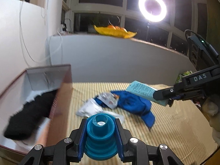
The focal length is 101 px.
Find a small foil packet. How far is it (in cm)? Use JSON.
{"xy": [108, 99], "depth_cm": 30.9}
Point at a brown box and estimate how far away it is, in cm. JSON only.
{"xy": [61, 111], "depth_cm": 19.8}
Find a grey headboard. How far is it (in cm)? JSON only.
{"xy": [119, 60], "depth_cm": 65.8}
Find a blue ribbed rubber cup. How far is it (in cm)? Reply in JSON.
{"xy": [100, 140], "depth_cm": 9.3}
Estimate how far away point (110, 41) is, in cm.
57.6
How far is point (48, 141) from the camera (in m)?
0.107
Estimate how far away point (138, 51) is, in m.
0.628
